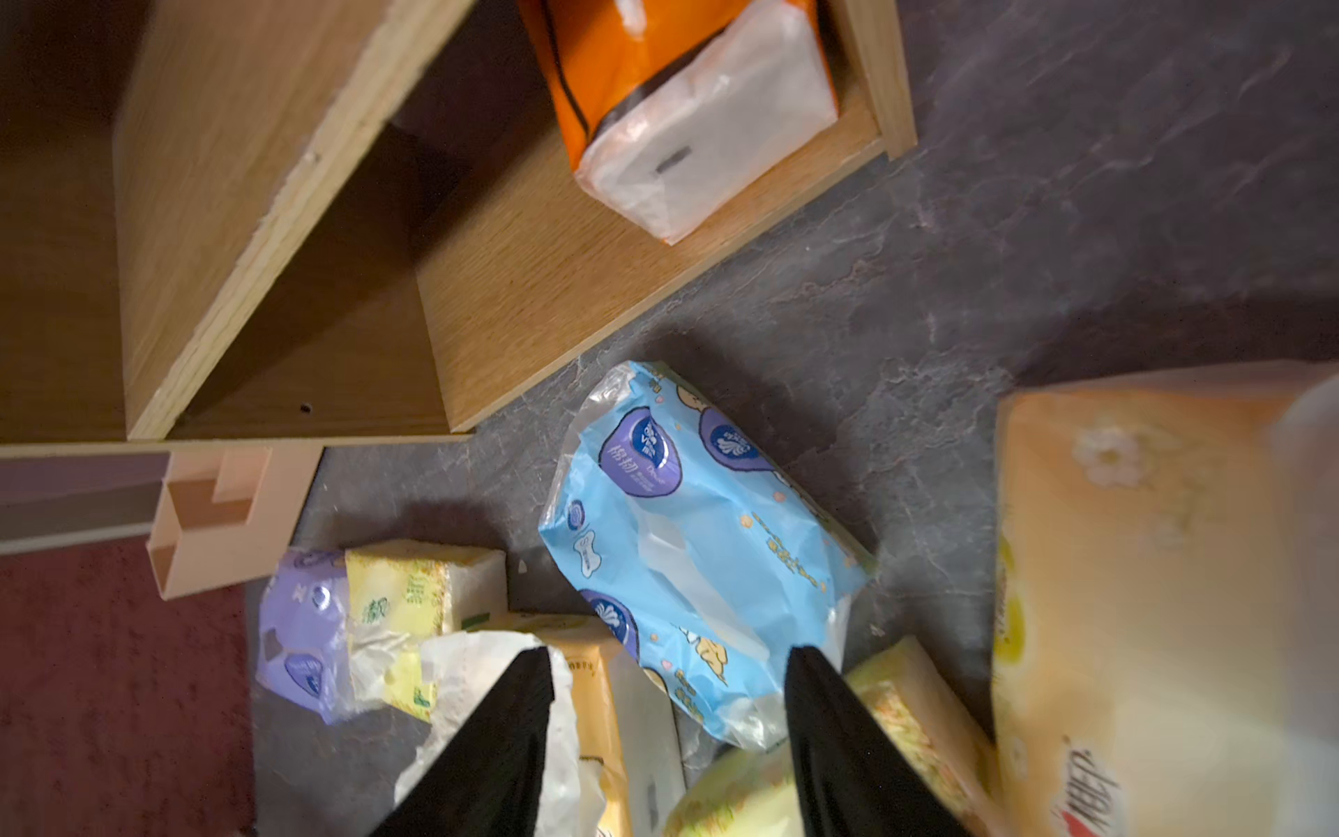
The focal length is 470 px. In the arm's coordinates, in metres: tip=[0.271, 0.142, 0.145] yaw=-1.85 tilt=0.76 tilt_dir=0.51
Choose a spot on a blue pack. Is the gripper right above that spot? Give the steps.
Blue pack: at (697, 537)
Going straight down, the gripper lands at: (804, 571)
Offset right in the picture ≈ -0.043 m
Offset up in the picture ≈ 0.006 m
Picture right, in the arm's axes = (cos(yaw), sin(yaw)) = (cos(-1.85), sin(-1.85)) = (-0.276, -0.961)
Picture up, in the arm's axes = (-sin(yaw), cos(yaw)) = (0.961, -0.276)
Move = offset right · picture right + offset up · picture up = -0.043 · (-0.276, -0.961) + 0.006 · (0.961, -0.276) = (0.018, 0.040) m
Target = tip + move = (0.271, 0.142) + (0.018, 0.040) = (0.289, 0.182) m
Length of the move = √(0.018² + 0.040²) = 0.044 m
Lined up (within 0.02 m)? 0.044 ≥ 0.02, so no
